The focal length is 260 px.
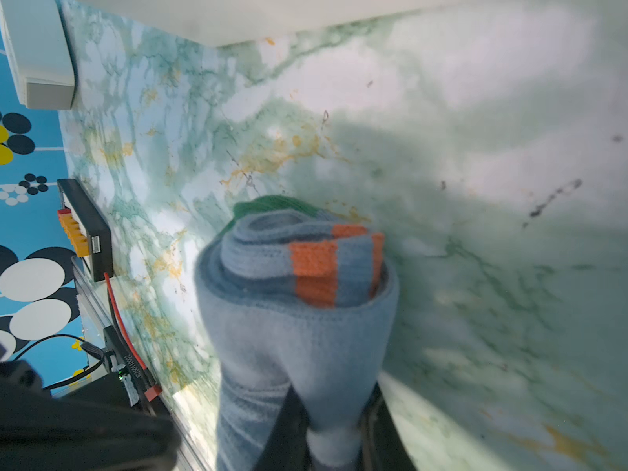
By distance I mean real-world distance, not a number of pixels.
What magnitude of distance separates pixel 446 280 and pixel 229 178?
0.393 ft

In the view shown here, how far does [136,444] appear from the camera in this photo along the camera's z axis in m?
0.081

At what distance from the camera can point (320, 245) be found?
64 millimetres

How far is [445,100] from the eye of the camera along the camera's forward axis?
7.3cm

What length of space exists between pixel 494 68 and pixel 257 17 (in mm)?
79

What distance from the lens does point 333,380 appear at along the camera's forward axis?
0.215 ft

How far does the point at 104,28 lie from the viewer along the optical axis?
22.6cm

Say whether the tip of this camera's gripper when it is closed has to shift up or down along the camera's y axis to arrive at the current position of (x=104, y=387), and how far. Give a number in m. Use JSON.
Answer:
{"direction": "down", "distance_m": 0.118}

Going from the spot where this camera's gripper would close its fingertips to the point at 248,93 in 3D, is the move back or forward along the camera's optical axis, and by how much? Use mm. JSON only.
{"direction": "forward", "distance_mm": 31}

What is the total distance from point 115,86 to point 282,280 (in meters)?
0.268

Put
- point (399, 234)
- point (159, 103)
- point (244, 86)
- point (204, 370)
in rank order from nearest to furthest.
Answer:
point (399, 234) → point (244, 86) → point (159, 103) → point (204, 370)

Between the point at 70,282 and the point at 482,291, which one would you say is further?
the point at 70,282

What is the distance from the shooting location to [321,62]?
0.318ft

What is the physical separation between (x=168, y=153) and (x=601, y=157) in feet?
0.719

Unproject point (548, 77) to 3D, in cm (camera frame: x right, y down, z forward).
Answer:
(5.5, -3.5, 5.8)

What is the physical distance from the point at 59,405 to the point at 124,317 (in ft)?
1.104

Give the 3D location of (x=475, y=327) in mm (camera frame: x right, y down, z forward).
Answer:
(50, 27, 79)

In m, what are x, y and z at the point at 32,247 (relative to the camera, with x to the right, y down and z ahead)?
(-0.500, 0.020, 0.498)

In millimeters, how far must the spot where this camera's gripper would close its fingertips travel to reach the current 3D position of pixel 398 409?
34

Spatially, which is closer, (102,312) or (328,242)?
(328,242)

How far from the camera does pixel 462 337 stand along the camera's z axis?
0.082m

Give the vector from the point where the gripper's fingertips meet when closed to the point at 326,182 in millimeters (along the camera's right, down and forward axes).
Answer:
(1, -69, 10)

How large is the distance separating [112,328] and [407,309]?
1.491ft

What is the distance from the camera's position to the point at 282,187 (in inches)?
4.84

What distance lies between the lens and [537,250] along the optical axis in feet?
0.215

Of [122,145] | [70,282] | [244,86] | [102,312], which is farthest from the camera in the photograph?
[70,282]

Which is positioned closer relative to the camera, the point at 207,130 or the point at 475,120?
the point at 475,120
